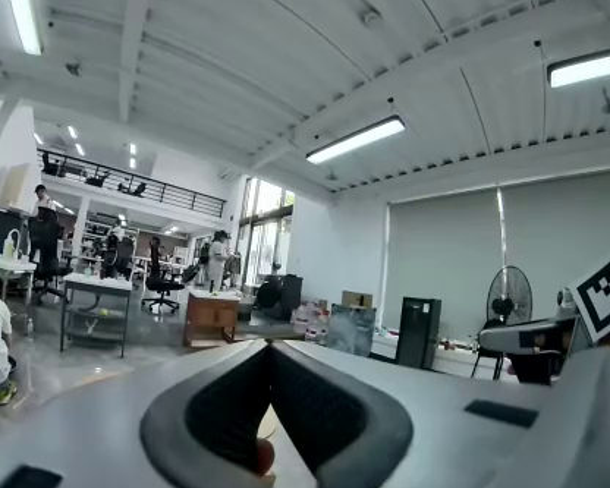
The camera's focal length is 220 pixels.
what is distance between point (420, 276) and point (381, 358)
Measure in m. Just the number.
1.39
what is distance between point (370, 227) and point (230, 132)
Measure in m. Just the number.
2.77
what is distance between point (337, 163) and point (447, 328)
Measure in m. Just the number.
2.95
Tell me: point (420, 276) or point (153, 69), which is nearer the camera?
point (153, 69)
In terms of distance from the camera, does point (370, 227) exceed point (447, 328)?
yes
